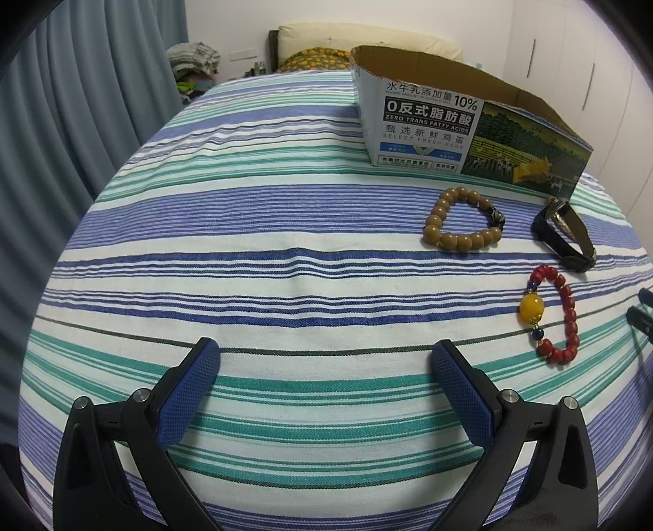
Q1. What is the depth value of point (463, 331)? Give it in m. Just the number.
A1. 0.113

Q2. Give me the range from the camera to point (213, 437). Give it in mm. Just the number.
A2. 83

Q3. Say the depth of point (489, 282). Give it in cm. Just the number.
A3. 13.1

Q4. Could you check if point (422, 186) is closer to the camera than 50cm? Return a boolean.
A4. true

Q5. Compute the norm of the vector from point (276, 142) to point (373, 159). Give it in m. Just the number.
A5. 0.102

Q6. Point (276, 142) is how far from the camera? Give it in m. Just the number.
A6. 0.229

